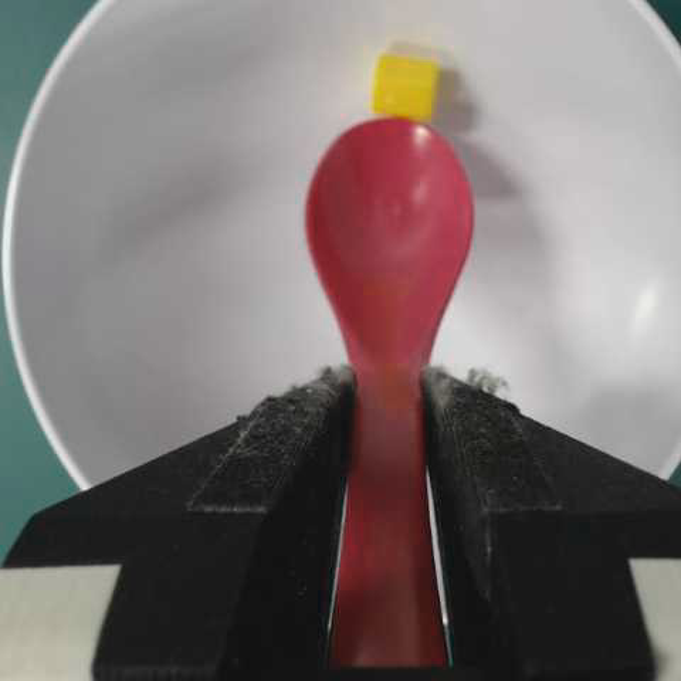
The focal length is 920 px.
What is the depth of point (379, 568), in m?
0.144
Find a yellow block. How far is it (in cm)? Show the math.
Pixel: (406, 85)
Edges: (373, 81), (437, 91)
Apparent size = √((437 - 373)² + (91 - 81)²) = 65 px
Physical size ≈ 1.5 cm
Distance from the camera = focal length · physical size / apparent size = 920 · 1.5 / 65 = 21.2 cm
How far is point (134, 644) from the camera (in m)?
0.073
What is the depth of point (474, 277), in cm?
24.1
